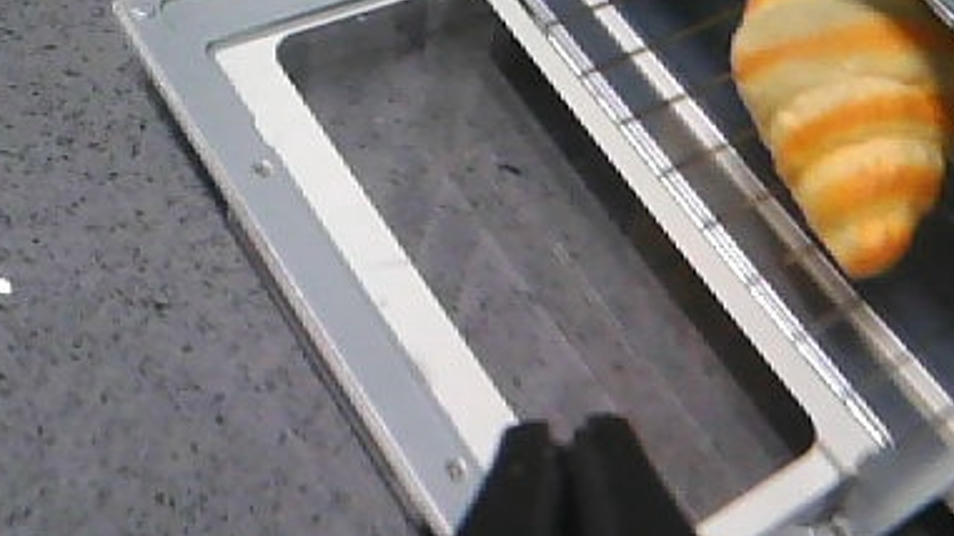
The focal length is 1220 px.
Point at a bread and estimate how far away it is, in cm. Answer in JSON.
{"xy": [855, 81], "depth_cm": 38.5}
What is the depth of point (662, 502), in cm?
9.5
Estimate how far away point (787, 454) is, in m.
0.43
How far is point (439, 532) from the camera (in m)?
0.34
